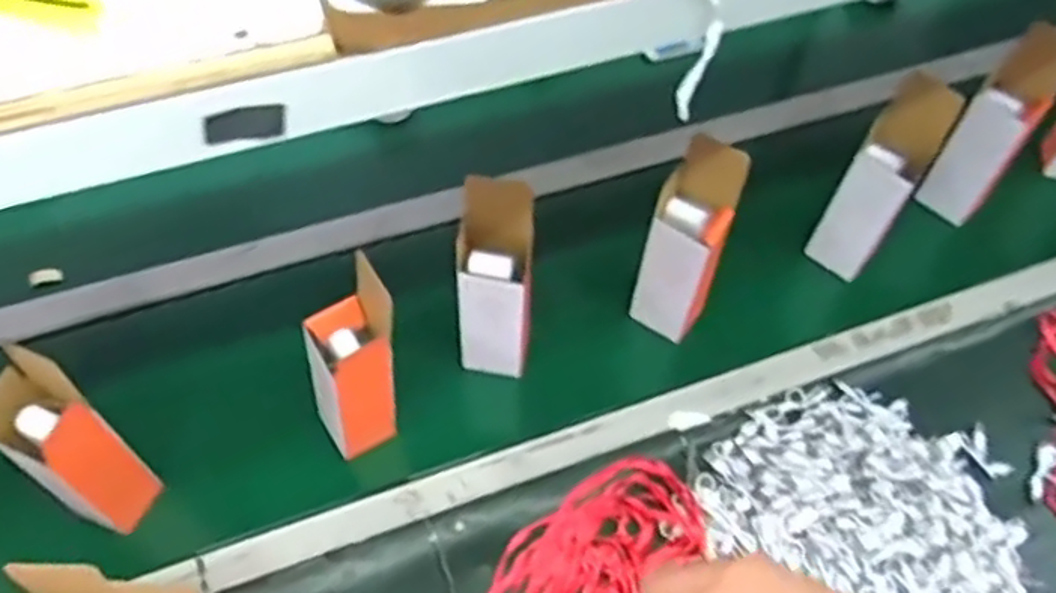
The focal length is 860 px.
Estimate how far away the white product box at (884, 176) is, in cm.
93.7
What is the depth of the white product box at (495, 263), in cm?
83.5
